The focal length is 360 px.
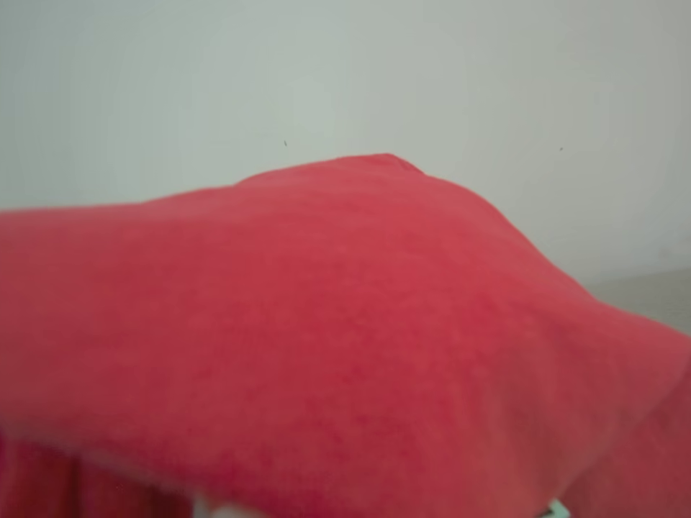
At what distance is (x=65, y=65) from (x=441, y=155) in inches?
24.54

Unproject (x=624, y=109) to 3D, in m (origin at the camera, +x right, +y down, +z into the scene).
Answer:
(0.566, -0.304, 0.663)

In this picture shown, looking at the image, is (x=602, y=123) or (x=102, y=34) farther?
(x=602, y=123)

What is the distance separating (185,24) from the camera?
1.763 ft

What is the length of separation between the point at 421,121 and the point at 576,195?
1.263 feet

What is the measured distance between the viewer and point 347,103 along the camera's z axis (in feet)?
1.994

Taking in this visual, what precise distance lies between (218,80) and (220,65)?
0.023 m

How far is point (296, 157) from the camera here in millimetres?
627

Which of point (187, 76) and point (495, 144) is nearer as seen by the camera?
point (187, 76)

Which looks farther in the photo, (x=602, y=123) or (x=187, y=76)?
(x=602, y=123)

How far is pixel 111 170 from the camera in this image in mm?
592

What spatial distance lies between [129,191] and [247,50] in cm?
30.4

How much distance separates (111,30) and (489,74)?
0.615m

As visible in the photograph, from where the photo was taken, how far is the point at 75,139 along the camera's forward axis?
57.0 cm

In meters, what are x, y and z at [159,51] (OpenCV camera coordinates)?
(-0.286, -0.319, 0.545)

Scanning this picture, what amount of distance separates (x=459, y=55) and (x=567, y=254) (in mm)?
491

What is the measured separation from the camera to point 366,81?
600 millimetres

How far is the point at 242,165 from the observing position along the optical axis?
24.37 inches

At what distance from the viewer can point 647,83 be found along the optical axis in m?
0.652

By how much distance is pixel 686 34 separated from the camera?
0.626 metres

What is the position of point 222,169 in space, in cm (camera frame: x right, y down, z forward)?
(-21.2, -15.3, 61.6)
